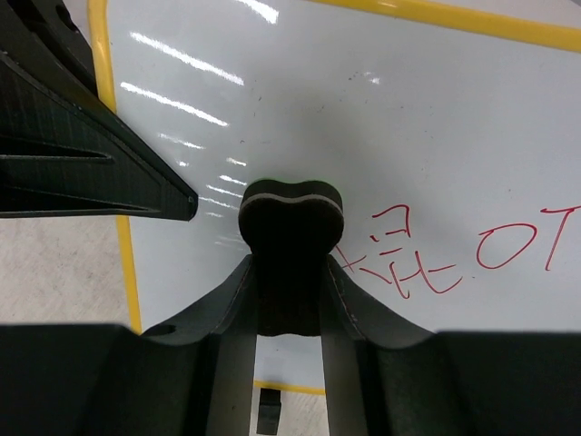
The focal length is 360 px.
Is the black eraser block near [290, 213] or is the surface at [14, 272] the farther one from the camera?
The surface at [14, 272] lies farther out.
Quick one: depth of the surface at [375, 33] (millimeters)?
Estimated at 117 millimeters.
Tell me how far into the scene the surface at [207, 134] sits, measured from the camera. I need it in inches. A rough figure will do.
I'd say 5 inches.
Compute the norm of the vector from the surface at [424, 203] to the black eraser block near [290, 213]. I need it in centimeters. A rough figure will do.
About 6 centimeters apart.
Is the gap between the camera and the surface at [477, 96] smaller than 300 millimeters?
yes
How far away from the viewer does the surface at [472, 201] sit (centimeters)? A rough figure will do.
15 centimeters, roughly.
